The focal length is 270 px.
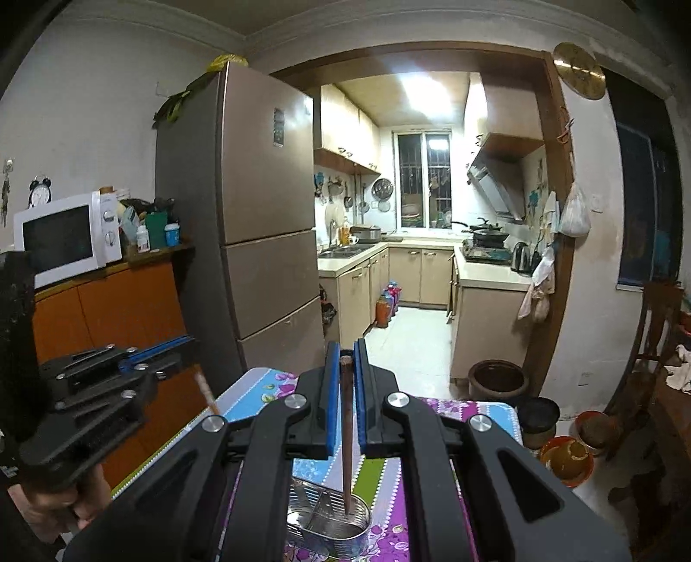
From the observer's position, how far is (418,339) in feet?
7.965

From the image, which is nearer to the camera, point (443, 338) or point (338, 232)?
point (443, 338)

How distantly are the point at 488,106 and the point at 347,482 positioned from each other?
1.735 m

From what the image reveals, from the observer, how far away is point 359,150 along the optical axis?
243.6 cm

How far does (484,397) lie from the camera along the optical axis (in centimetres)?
121.0

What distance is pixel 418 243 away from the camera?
2963 millimetres

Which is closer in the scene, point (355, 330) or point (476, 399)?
point (476, 399)

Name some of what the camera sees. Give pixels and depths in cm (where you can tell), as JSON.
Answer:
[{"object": "darker stick", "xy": [346, 440]}, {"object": "fridge", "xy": [258, 215], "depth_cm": 93.1}, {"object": "cloth", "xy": [388, 496], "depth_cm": 36.1}]

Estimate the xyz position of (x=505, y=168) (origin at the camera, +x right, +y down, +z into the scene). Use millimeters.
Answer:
(1252, -925, 1671)

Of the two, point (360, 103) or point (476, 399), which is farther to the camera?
point (360, 103)

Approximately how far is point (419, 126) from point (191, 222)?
3.165 m

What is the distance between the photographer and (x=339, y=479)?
40.7cm

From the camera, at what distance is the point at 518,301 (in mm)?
1355

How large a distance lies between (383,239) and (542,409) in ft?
8.430

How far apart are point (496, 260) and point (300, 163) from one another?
161.2cm

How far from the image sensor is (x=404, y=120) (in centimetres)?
280.5

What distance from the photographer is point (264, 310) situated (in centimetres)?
101.2

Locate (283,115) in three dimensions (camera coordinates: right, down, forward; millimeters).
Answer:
(-269, -725, 939)
